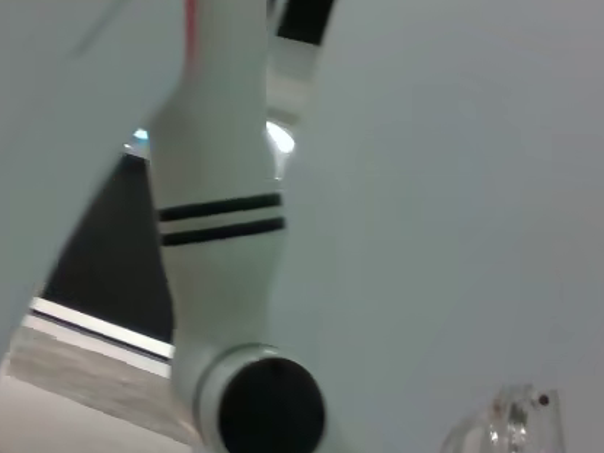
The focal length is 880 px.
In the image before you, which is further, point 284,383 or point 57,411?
point 57,411

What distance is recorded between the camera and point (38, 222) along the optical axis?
0.942ft

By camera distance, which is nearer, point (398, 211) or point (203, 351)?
point (203, 351)

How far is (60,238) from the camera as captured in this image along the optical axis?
0.992ft

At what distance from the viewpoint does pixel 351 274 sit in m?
0.769

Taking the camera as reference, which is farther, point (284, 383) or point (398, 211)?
point (398, 211)

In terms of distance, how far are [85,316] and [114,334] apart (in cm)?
17.0

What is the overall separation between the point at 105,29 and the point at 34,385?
3.317 metres

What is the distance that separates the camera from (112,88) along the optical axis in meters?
0.305

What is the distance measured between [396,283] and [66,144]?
504 millimetres

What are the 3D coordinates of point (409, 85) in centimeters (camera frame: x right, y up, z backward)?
(9.3, 12.2, -77.9)

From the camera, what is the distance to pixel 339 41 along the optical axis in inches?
31.29

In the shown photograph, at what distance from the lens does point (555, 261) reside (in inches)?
29.11

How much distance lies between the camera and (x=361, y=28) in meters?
0.792

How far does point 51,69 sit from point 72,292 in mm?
4185

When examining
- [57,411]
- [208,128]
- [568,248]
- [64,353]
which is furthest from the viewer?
[64,353]

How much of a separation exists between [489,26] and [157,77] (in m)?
0.501

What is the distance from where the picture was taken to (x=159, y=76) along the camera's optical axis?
0.334m

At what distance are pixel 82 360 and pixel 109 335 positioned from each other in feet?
1.237

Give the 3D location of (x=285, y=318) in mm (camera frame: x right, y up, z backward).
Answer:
(-14, -81, -776)

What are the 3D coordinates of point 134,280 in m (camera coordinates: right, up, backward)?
(-0.814, -0.262, -4.242)

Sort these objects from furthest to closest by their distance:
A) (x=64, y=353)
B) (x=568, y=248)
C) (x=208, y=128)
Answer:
(x=64, y=353) → (x=568, y=248) → (x=208, y=128)

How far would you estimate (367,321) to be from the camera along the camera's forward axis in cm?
76.1
